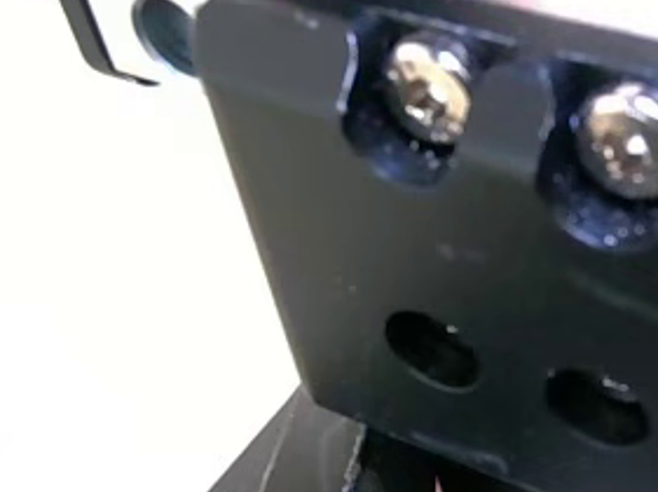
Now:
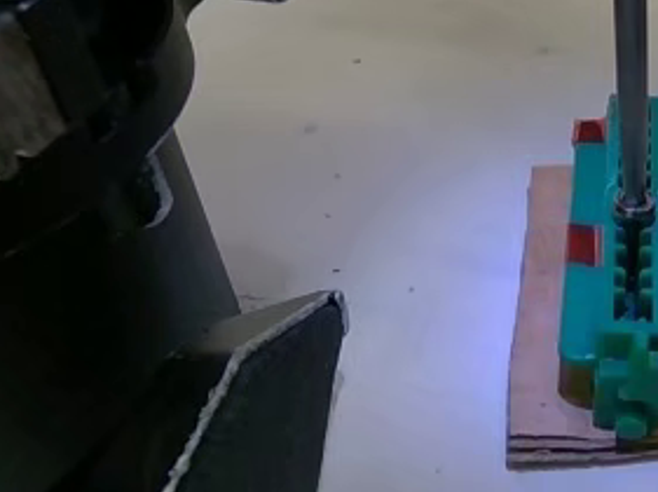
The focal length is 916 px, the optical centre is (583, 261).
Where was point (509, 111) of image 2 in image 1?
out of view
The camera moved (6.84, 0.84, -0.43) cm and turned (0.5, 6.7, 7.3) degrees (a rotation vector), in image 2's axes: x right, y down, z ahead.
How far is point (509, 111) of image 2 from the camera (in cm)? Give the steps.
In image 1: out of view, so can't triangulate
Depth by eye: about 15.2 cm
